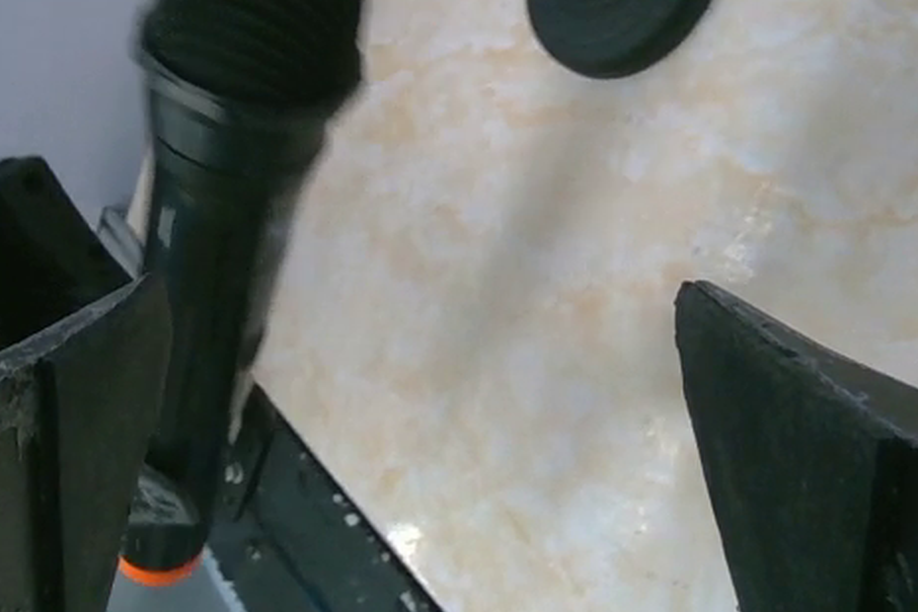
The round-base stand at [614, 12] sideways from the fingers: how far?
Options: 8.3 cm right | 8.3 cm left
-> 8.3 cm right
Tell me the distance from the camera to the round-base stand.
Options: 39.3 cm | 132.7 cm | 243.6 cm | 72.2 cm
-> 39.3 cm
